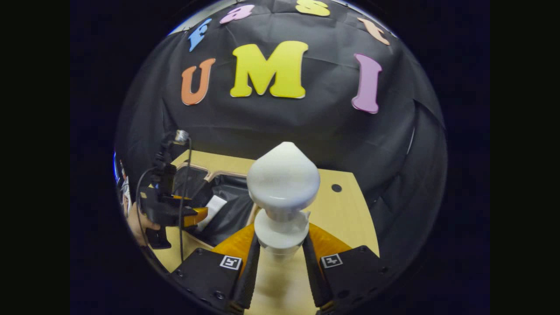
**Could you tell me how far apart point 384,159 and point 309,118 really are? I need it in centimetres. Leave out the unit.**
53.7

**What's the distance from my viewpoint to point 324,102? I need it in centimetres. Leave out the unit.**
55.9

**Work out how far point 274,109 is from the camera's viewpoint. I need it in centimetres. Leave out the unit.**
60.3

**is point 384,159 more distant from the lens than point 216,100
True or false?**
true

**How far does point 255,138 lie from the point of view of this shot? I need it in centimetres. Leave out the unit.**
70.0

